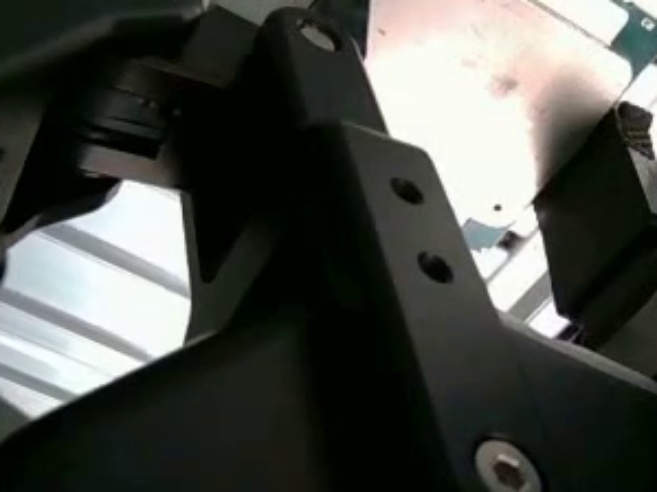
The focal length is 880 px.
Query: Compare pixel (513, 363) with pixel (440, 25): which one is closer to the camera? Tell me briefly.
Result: Out of pixel (513, 363) and pixel (440, 25), closest to the camera is pixel (513, 363).
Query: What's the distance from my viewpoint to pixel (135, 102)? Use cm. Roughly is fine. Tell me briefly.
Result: From the lens, pixel (135, 102) is about 11 cm away.
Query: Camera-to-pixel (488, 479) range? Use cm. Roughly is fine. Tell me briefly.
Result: Looking through the camera, pixel (488, 479) is about 7 cm away.
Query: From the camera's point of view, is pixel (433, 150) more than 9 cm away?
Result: Yes
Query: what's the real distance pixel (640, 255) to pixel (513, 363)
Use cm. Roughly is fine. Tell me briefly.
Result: From pixel (640, 255) to pixel (513, 363) it is 6 cm.
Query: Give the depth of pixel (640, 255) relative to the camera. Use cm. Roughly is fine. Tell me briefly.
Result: The camera is separated from pixel (640, 255) by 13 cm.
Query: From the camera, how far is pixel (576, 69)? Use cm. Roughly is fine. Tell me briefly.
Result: The z-distance from the camera to pixel (576, 69) is 15 cm.
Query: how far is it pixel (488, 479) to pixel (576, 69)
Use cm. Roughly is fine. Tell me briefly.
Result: A straight line from pixel (488, 479) to pixel (576, 69) would be 10 cm long.
